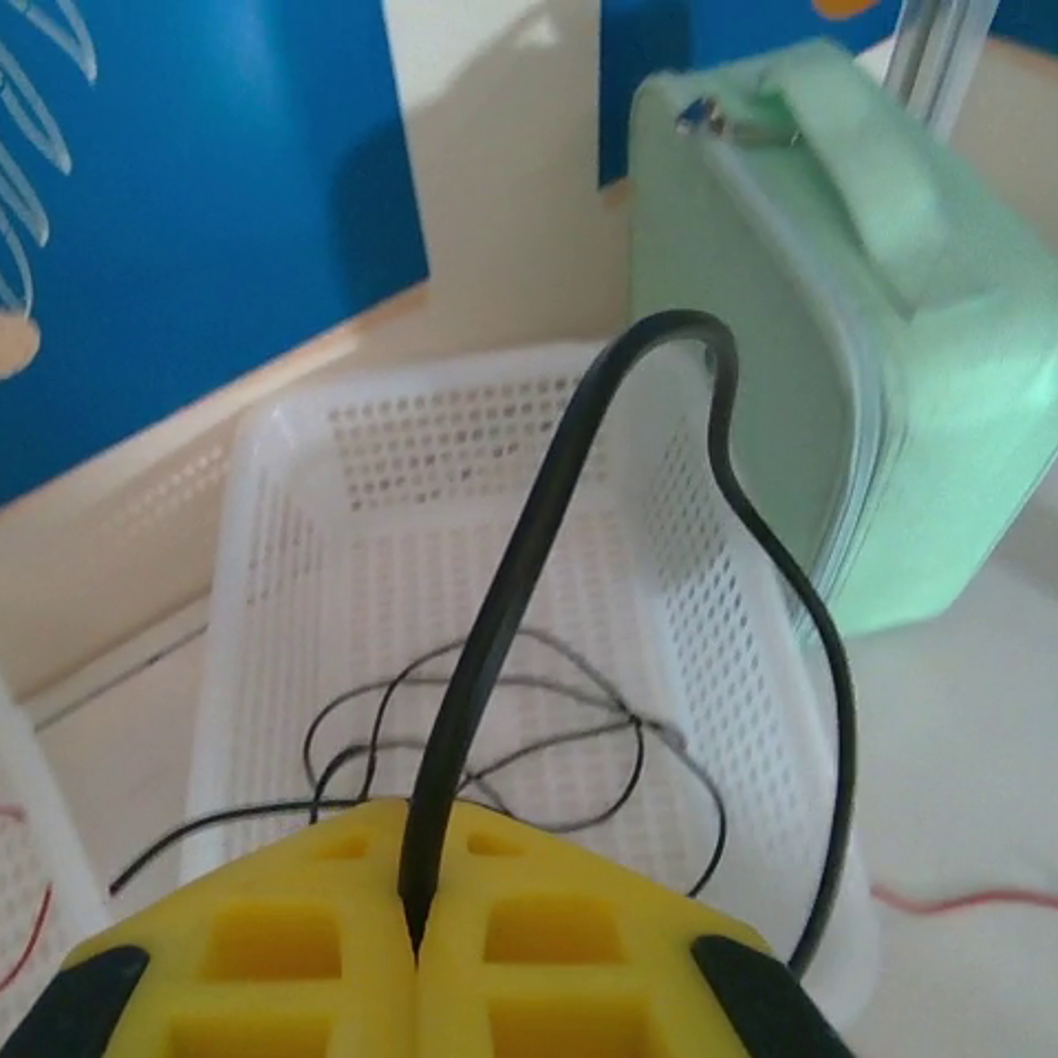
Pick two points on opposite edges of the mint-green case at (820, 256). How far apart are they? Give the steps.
Actual size ≈ 25.1 cm
Opposite edges: (693, 73), (1009, 527)
Size in the image = sqrt((1009 - 693)^2 + (527 - 73)^2) = 553 px
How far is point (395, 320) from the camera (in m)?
0.525
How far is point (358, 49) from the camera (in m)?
0.401
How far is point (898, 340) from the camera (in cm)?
30.8
